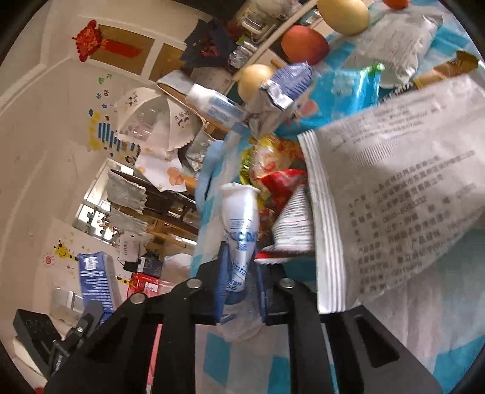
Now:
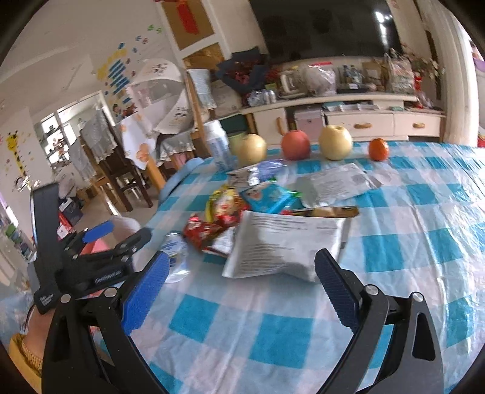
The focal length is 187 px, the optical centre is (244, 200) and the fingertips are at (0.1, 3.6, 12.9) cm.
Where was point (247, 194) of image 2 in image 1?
[290, 119]
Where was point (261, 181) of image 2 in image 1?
[294, 97]
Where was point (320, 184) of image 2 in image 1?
[380, 50]
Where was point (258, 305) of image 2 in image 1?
[426, 343]
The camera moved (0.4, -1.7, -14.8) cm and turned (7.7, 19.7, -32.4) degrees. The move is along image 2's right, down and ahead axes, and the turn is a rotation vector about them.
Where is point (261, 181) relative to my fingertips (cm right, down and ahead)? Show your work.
Match in image 1: (294, 97)
Lens distortion: too large to triangulate
Estimated depth: about 32.6 cm
Right of the camera = (x - centre x) * depth / focal length = (261 - 244) * 32.6 / 187 = 3.0 cm
Down from the camera = (y - centre y) * depth / focal length = (181 - 200) * 32.6 / 187 = -3.3 cm
Offset = (right, down, depth) - fingertips = (3.0, -3.3, 32.6) - (0.1, 3.6, 12.9) = (2.9, -6.9, 19.7) cm
Is that point where the fingertips would close? no
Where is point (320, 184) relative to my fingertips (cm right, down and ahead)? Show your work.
Match in image 1: (380, 50)
Lens distortion: too large to triangulate
Estimated depth: about 29.6 cm
Right of the camera: about 12.9 cm
Down from the camera: about -2.7 cm
Offset = (right, down, depth) - fingertips = (12.9, -2.7, 29.6) - (0.1, 3.6, 12.9) = (12.8, -6.3, 16.7) cm
Is that point where the fingertips would close? no
